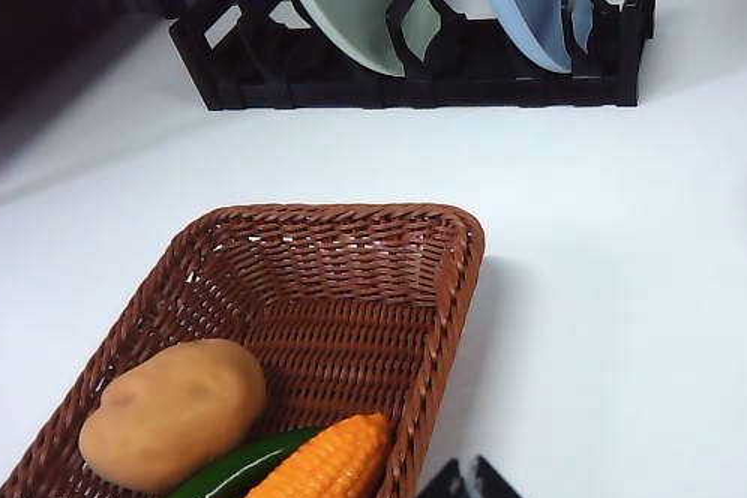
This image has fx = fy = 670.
Splitting the image down the middle, would the right piece hold more or less of the potato than the left piece? less
Does the potato lie within pixel columns width / 2 to width? no
